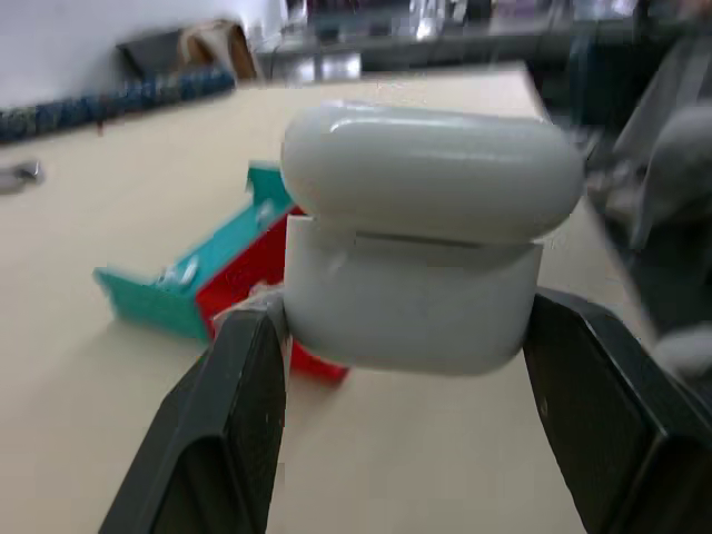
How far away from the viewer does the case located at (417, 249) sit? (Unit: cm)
About 8.4 cm.
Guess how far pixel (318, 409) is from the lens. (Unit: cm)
About 18.5 cm.
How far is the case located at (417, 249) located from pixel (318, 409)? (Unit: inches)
About 4.8 in.
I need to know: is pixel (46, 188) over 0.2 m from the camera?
Yes.
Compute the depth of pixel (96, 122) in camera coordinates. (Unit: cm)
About 67.2 cm.
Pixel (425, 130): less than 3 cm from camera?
No.
